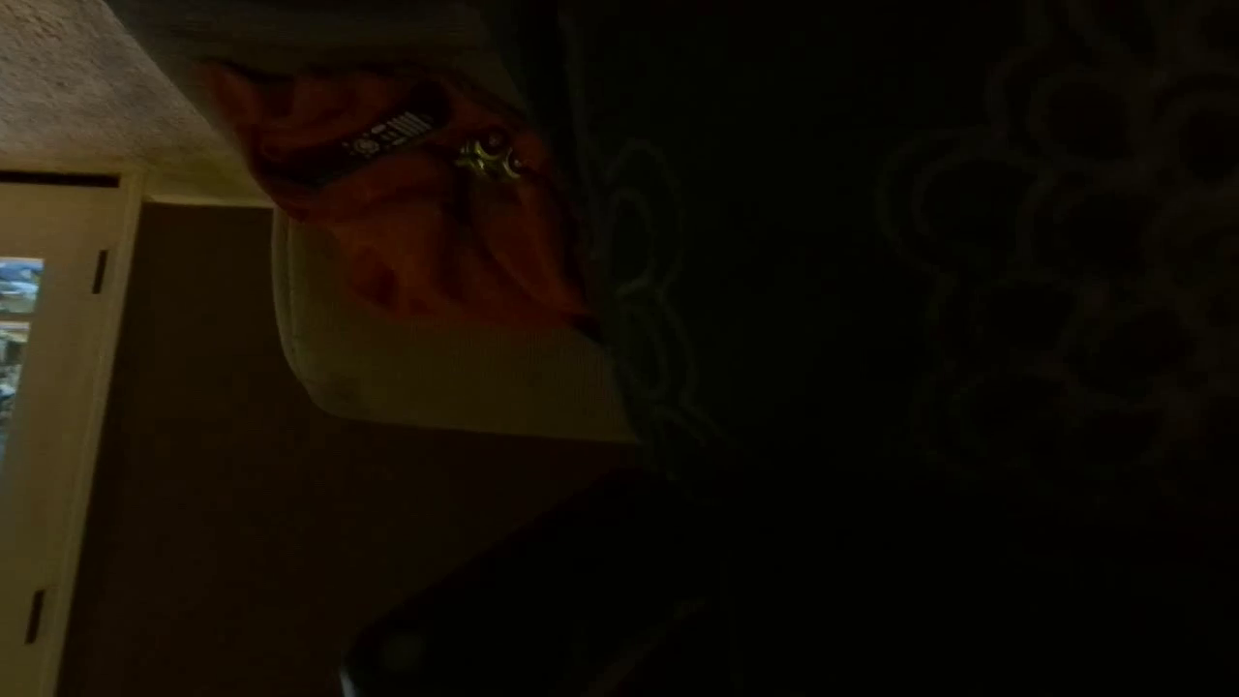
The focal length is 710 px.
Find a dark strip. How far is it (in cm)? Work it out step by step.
Pixel: (36, 601)
Endpoints: (30, 643), (40, 589)
Apparent size = sqrt((40 - 30)**2 + (643 - 589)**2) = 55 px
Actual size ~ 10.3 cm
Depth = focal length * actual size / apparent size = 710 * 10.3 / 55 = 133.0 cm
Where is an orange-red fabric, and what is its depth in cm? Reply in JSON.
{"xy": [449, 264], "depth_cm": 86.0}
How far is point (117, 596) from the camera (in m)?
1.42
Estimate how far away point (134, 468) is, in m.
1.49
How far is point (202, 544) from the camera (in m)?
1.44
